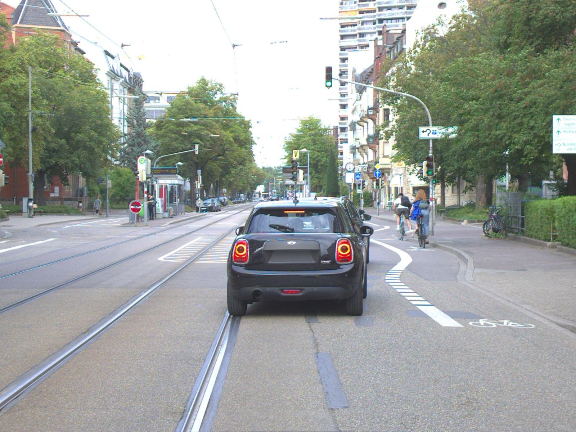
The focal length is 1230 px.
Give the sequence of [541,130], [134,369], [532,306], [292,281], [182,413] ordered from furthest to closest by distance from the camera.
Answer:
[541,130] > [532,306] > [292,281] > [134,369] > [182,413]

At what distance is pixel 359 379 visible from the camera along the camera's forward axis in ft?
33.8

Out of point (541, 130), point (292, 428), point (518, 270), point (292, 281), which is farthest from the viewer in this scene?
point (541, 130)

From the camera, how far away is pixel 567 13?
3353cm

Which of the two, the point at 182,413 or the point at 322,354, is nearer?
the point at 182,413

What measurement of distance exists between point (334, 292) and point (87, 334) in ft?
9.97

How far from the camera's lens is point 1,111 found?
78135 mm

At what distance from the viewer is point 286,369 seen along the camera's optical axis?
35.5 feet

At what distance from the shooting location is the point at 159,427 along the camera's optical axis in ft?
27.1

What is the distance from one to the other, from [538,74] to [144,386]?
974 inches

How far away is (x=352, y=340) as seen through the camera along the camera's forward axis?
1298cm

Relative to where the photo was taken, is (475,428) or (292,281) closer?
(475,428)

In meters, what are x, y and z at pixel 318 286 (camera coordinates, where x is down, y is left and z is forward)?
(0.83, -0.37, 14.81)

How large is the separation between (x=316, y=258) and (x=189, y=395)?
18.7 ft

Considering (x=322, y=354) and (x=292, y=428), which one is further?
(x=322, y=354)

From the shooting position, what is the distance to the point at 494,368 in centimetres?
1120

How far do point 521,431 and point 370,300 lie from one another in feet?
31.1

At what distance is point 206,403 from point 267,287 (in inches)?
227

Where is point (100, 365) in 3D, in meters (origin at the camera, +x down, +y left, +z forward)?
(1.33, 1.68, 11.04)

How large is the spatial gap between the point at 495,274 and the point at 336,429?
16011mm

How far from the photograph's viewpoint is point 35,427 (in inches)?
321

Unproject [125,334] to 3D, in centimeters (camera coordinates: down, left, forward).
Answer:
(129, 178, 1351)

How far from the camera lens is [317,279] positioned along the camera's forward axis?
14740mm
